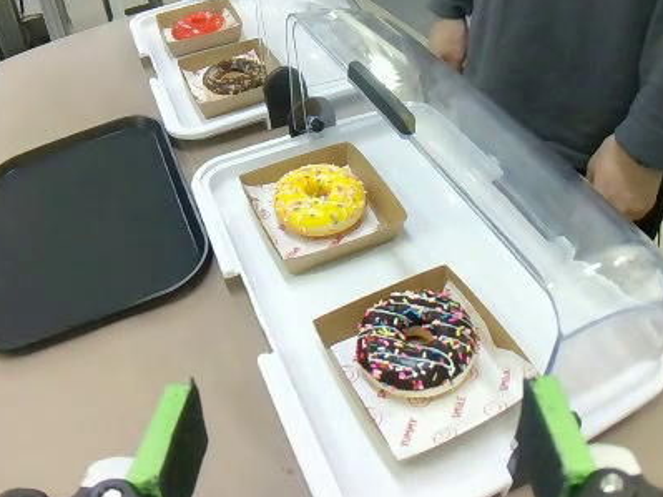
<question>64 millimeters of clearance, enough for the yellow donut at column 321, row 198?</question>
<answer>No.</answer>
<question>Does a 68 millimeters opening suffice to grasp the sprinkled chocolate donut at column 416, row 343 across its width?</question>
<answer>No.</answer>
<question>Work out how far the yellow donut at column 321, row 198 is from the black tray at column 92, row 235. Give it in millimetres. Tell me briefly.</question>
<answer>261 millimeters</answer>
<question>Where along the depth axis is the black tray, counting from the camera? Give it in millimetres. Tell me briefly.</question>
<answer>Depth: 624 millimeters.</answer>
